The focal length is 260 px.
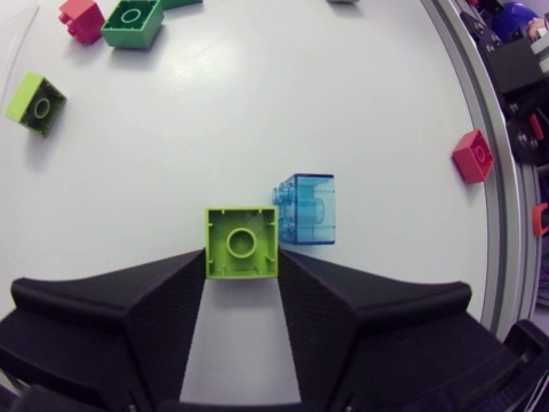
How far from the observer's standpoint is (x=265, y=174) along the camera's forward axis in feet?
0.464

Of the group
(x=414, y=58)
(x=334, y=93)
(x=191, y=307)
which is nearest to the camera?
(x=191, y=307)

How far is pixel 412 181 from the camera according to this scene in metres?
0.163

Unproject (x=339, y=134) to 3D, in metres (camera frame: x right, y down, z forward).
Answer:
(0.041, -0.043, 0.153)

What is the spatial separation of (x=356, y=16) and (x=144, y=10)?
0.169m

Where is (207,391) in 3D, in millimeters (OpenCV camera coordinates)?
(-36, 113, 124)

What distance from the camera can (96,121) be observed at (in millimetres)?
123

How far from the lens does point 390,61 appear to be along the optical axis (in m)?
0.171

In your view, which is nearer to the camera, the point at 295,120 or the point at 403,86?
the point at 295,120

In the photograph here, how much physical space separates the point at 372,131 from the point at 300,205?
86mm

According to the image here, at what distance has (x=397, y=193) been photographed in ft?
0.521

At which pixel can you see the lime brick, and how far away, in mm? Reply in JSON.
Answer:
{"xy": [241, 242], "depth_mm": 112}

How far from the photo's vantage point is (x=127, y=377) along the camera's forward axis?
37 mm

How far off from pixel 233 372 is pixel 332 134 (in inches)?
6.05

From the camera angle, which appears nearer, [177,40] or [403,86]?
[177,40]

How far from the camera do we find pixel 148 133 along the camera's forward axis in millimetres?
130

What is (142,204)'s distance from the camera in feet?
0.414

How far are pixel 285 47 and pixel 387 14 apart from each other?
0.425 feet
